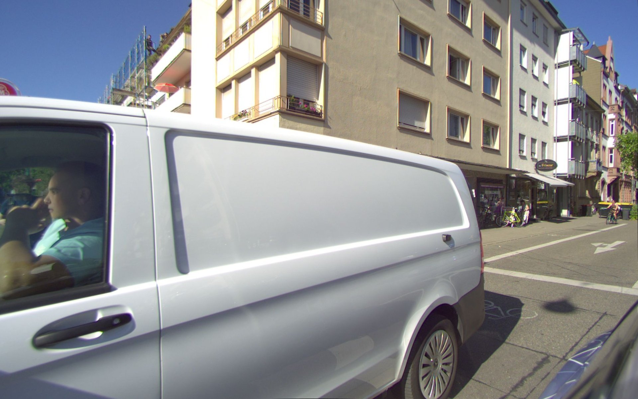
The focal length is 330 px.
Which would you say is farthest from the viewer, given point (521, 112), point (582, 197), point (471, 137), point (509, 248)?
point (582, 197)

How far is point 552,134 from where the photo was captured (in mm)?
24806

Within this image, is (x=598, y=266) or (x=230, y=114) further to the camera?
(x=598, y=266)

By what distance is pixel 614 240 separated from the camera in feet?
40.0

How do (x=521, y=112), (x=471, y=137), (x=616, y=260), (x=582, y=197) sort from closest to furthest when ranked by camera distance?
(x=616, y=260) < (x=471, y=137) < (x=521, y=112) < (x=582, y=197)

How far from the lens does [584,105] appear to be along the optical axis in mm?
26745

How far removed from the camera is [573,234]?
1432 centimetres

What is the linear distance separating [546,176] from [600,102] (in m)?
20.6

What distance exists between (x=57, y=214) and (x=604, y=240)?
1584 cm

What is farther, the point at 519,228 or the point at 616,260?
the point at 519,228

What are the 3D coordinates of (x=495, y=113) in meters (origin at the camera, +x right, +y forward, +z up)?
(10.08, 18.39, 4.42)

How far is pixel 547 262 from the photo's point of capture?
787cm

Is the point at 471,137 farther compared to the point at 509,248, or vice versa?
the point at 471,137

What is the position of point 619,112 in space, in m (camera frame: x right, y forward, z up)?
(35.63, 38.51, 9.37)

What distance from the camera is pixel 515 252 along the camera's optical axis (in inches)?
369

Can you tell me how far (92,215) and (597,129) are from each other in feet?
149

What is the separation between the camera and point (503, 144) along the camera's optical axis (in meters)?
18.9

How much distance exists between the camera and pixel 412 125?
13.6 meters

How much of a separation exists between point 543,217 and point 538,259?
57.1ft

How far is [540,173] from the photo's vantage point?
21.6 meters

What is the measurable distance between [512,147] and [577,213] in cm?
1462

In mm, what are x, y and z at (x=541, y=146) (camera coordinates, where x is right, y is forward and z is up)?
(15891, 23170, 3314)

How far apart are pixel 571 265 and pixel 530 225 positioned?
40.0ft
